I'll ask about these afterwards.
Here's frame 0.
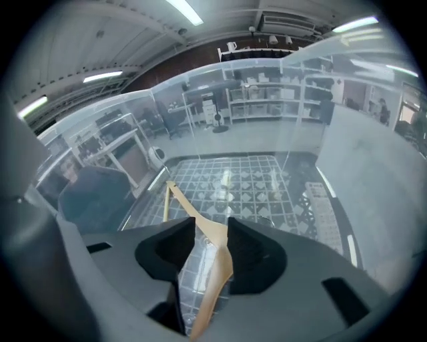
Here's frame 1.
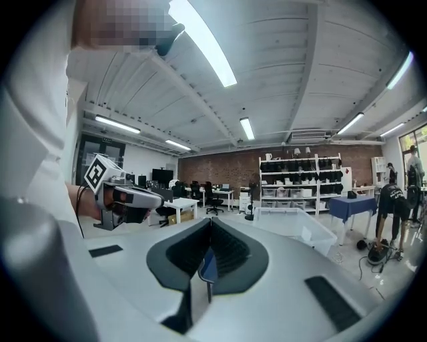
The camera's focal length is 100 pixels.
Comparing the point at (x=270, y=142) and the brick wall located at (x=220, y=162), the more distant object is the brick wall located at (x=220, y=162).
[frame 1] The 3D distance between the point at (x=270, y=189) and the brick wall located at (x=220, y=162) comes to 99.5 inches.
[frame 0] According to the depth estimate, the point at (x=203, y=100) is 10.3 inches from the camera.
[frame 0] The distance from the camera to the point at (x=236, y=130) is 11.9 inches.
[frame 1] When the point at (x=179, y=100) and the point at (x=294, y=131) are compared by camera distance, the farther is the point at (x=294, y=131).
